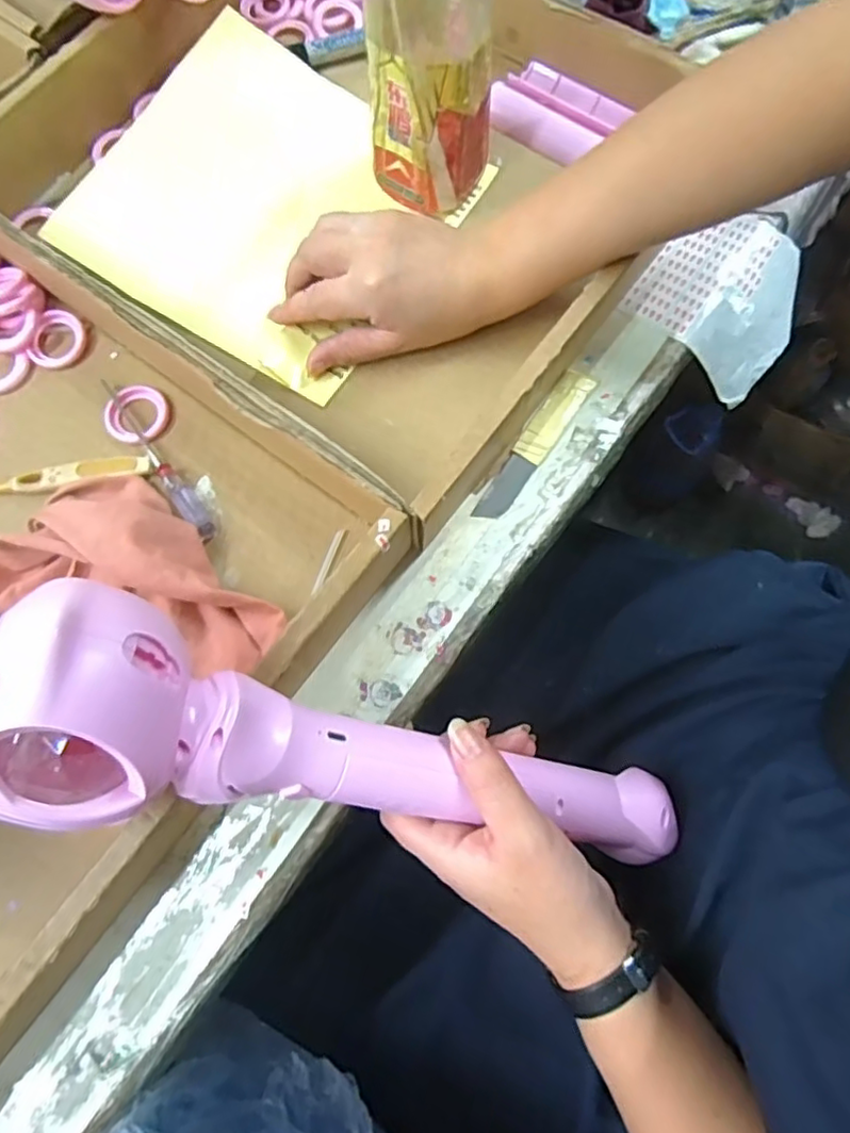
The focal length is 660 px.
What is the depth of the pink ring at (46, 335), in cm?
41.2
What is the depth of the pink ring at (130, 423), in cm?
40.0
